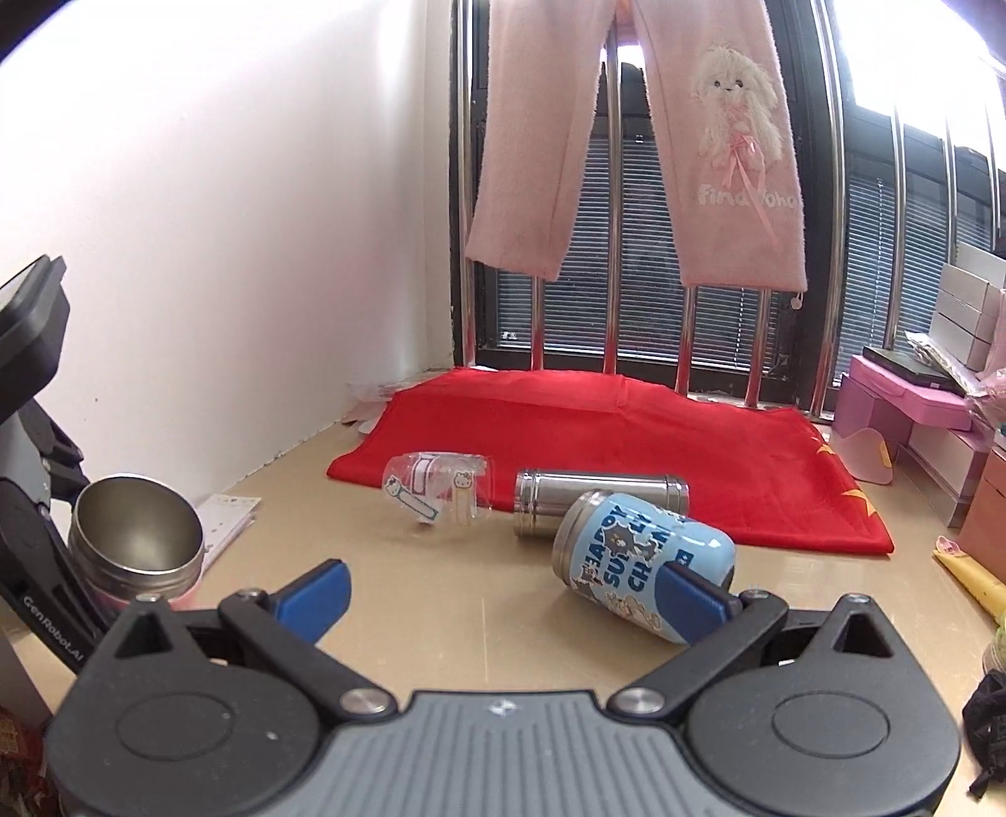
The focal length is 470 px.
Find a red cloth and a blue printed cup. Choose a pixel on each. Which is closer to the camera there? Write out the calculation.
Red cloth: pixel (617, 440), depth ~ 57.2 cm
Blue printed cup: pixel (641, 565), depth ~ 28.5 cm
Comparison: 28.5 < 57.2
Answer: blue printed cup
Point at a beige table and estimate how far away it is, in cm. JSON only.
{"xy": [439, 603], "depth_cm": 35.0}
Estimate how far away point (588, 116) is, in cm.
58.0
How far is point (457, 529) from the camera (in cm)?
44.5
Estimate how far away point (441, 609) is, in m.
0.342
